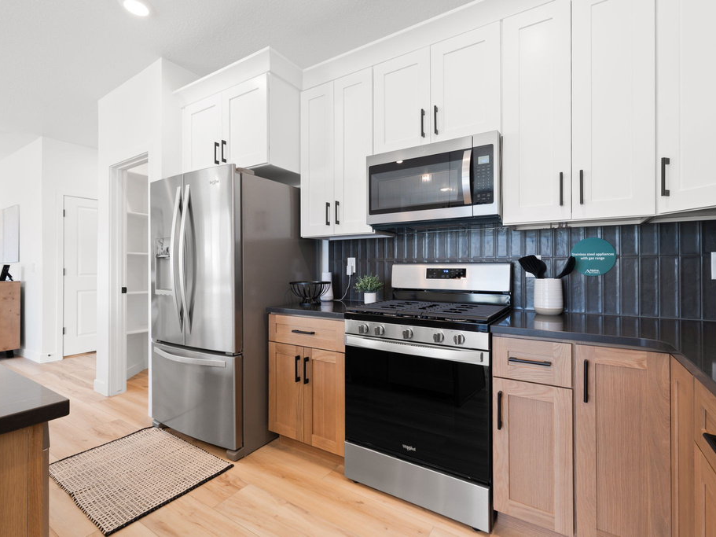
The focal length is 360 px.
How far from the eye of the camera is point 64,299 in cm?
466

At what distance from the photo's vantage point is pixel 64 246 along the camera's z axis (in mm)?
4663

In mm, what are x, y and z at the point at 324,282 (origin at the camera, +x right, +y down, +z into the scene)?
(-233, 98, 2556)

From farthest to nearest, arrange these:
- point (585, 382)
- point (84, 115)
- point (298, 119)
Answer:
point (84, 115) > point (298, 119) > point (585, 382)

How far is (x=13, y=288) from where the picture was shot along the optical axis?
15.8 ft

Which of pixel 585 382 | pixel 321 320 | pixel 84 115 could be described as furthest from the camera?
pixel 84 115

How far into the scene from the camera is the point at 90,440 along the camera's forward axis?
2.52 metres

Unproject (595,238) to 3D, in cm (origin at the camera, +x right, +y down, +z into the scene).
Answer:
(126, -16, 187)

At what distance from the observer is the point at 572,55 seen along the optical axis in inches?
66.1

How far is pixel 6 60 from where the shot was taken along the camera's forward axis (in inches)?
113

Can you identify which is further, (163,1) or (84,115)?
(84,115)

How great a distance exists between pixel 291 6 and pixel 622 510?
2.96m

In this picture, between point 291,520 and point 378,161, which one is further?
point 378,161

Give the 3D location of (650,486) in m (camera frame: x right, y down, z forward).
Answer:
(1.06, 0.79, 1.27)

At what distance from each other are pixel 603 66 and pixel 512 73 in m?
0.40

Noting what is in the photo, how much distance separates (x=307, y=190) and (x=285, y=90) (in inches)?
27.7

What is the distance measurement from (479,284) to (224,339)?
157 centimetres

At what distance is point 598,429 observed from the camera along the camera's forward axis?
1359 mm

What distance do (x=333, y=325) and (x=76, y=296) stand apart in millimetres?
4345

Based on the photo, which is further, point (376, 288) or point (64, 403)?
point (376, 288)

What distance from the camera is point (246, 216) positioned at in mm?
2264

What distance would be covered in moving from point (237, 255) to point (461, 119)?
151 cm

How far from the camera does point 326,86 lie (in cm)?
252
